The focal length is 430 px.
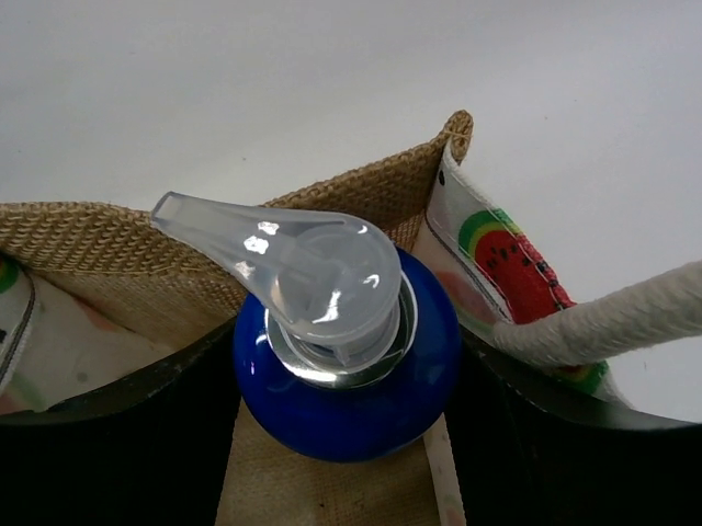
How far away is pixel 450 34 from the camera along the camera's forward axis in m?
0.325

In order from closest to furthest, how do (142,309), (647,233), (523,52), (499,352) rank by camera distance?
1. (499,352)
2. (142,309)
3. (647,233)
4. (523,52)

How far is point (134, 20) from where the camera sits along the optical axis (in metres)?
0.340

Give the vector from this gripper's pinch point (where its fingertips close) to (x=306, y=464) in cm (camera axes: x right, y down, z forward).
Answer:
(-1.8, 7.7, 6.1)

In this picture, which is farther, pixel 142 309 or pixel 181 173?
pixel 181 173

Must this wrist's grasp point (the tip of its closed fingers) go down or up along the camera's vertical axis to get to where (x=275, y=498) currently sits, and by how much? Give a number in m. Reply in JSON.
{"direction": "down", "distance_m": 0.091}

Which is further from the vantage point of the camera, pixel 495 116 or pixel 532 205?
pixel 495 116

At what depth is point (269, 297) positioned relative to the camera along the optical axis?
0.075 metres

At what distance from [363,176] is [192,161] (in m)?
0.220

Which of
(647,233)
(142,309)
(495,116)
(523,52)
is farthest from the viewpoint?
(523,52)

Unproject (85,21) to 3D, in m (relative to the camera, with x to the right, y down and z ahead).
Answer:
(-0.214, -0.197, 0.342)

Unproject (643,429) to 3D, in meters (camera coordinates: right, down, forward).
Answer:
(0.038, 0.021, 0.055)

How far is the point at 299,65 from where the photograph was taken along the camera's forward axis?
31.7 cm

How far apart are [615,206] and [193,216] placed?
0.273m

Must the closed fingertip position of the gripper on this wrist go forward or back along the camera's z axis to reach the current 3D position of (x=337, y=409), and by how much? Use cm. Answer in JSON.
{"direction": "back", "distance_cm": 5.7}

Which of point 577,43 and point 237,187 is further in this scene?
point 577,43

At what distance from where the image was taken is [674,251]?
0.830 ft

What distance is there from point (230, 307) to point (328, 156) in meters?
0.172

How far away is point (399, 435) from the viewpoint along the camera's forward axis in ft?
0.312

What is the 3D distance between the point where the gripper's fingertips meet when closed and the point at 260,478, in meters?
0.110

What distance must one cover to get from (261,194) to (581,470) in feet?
0.804

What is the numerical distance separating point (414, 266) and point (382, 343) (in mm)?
25

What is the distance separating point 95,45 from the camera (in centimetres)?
33.1

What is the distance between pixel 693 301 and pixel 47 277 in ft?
0.476

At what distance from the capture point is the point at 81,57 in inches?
12.85

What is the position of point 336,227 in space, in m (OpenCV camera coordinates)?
(-0.003, -0.007, 0.079)

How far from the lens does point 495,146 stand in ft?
0.936
